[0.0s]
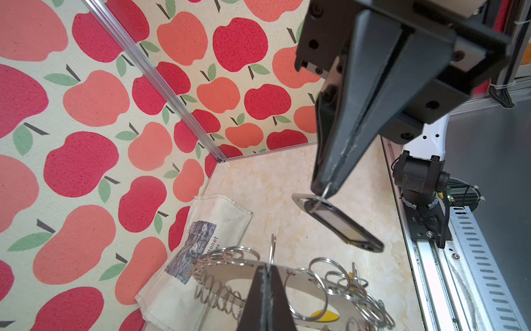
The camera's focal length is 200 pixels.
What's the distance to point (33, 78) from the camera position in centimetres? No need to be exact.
~50 cm.
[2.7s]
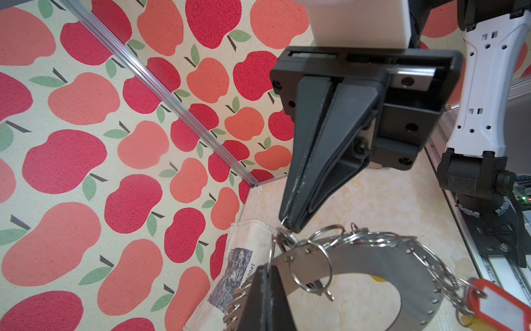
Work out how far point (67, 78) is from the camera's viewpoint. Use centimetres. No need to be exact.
~61 cm.
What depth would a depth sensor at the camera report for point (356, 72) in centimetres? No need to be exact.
~10 cm.
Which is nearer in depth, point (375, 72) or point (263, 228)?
Point (375, 72).
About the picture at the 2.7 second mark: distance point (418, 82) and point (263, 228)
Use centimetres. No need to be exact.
~62 cm.
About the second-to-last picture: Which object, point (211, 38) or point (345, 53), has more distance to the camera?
Point (211, 38).
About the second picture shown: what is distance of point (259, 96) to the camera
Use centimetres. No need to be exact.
~72 cm.
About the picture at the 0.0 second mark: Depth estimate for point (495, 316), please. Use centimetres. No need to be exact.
~33 cm.
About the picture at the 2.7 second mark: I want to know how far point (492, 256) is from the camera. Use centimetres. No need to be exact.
~35 cm.
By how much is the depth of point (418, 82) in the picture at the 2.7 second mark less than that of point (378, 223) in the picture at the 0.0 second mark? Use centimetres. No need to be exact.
39 cm.
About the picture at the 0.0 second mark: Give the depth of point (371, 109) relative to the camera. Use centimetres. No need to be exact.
~9 cm.
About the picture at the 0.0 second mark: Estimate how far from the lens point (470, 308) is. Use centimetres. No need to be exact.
~34 cm.
